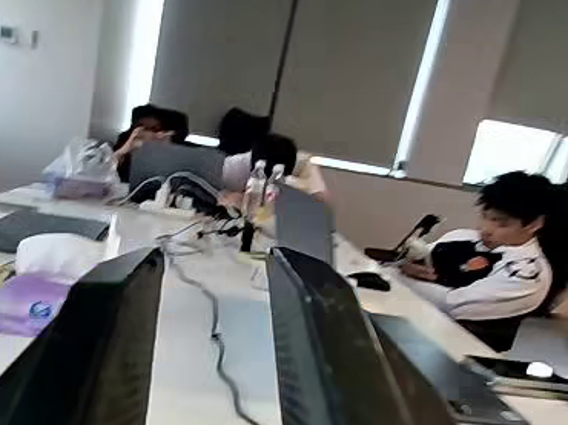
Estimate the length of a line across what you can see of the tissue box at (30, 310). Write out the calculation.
Real size ≈ 7.5 cm
Endpoints: (27, 335), (35, 274)
Size in pixels = √((35 − 27)² + (335 − 274)²) = 62 px
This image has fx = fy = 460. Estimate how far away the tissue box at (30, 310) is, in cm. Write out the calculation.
Distance = focal length × real size ÷ size in pixels = 460 × 7.5 ÷ 62 = 55.6 cm
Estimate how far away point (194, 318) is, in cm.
70.8
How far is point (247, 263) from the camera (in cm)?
106.3
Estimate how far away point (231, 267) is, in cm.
100.0
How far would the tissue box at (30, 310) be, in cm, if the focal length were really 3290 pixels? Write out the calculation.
Distance = focal length × real size ÷ size in pixels = 3290 × 7.5 ÷ 62 = 398.0 cm
